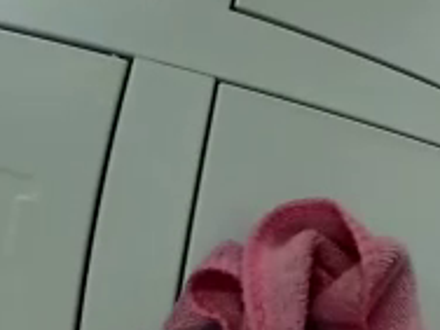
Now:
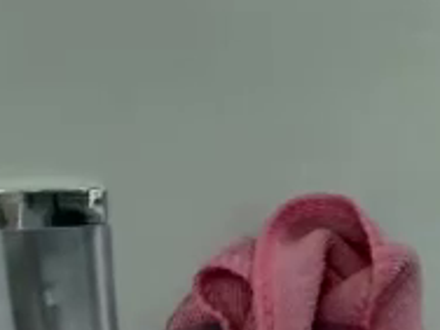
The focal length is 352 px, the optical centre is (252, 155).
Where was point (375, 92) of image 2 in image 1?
out of view
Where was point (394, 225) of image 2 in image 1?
out of view
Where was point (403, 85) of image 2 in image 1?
out of view
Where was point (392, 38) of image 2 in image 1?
out of view
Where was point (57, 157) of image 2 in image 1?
out of view
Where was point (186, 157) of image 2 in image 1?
out of view
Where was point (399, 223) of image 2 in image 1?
out of view
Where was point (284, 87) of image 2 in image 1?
out of view
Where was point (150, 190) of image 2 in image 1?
out of view
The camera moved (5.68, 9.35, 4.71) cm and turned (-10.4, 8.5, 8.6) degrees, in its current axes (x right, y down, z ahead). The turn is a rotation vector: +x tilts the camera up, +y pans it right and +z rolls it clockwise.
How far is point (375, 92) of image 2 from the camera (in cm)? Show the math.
Same point in image 1: out of view, so can't triangulate
Estimated depth ≈ 14.8 cm
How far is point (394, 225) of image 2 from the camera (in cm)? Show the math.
Same point in image 1: out of view, so can't triangulate
Estimated depth ≈ 15.4 cm
